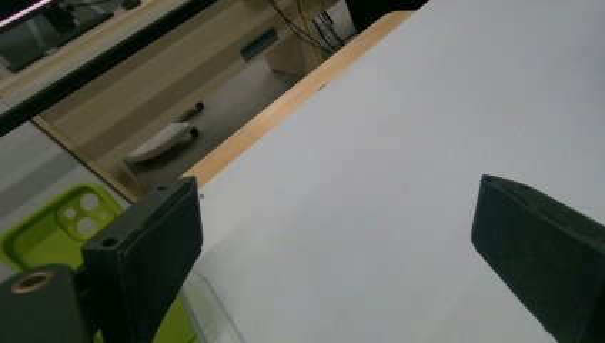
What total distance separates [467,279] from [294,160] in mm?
215

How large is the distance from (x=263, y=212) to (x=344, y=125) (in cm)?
14.4

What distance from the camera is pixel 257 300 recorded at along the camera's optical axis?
25.7 cm

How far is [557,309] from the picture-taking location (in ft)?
0.216

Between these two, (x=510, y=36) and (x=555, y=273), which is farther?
(x=510, y=36)

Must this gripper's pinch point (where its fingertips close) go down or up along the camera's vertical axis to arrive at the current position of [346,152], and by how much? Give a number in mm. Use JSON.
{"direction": "up", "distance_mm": 28}

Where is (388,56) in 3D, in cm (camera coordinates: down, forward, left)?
(-16.5, 44.6, -12.3)

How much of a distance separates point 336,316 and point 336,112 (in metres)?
0.253

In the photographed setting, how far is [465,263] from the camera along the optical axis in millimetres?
215

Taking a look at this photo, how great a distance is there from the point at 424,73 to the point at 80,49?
1.175 meters

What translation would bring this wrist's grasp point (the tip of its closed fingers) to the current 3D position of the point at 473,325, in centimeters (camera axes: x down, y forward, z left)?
(8.8, 7.6, -9.5)

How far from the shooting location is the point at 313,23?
5.140 feet

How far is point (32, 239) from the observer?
8.73 inches

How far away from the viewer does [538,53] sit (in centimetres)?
33.3

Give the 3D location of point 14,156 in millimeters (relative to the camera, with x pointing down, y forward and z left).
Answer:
(-49, 1051, 987)

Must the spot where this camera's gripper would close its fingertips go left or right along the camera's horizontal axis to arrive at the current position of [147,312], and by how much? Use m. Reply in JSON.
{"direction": "left", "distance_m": 0.044}

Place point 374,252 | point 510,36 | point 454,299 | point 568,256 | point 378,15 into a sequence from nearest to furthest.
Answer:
point 568,256 → point 454,299 → point 374,252 → point 510,36 → point 378,15

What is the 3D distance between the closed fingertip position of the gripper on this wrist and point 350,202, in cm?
18.3

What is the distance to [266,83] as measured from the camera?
79.60 inches

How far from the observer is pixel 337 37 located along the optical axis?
5.545ft

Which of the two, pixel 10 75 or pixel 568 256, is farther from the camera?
pixel 10 75

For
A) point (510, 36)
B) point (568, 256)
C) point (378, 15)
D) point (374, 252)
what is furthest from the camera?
point (378, 15)

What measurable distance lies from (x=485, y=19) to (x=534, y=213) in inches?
17.73

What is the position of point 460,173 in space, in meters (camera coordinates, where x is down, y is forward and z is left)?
(0.002, 0.268, -0.136)

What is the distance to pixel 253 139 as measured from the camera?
0.468m

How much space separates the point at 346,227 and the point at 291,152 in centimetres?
13.7

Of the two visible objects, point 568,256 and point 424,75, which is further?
point 424,75
